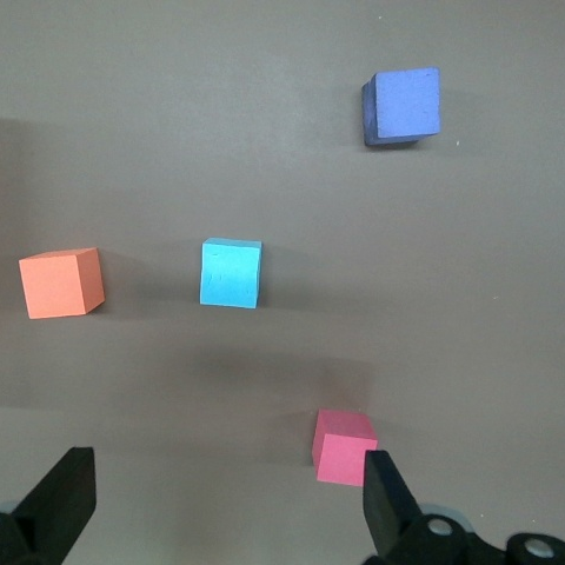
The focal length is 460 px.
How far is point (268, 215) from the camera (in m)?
0.50
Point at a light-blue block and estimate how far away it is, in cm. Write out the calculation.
Position in the image: (231, 261)
Opposite edges: (228, 305), (232, 241)
Apparent size = √((232 - 228)² + (305 - 241)²) = 64 px
Physical size ≈ 6.5 cm
Depth = focal length × physical size / apparent size = 460 × 6.5 / 64 = 46.7 cm
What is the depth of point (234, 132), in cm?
48.4
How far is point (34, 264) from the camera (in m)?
0.46
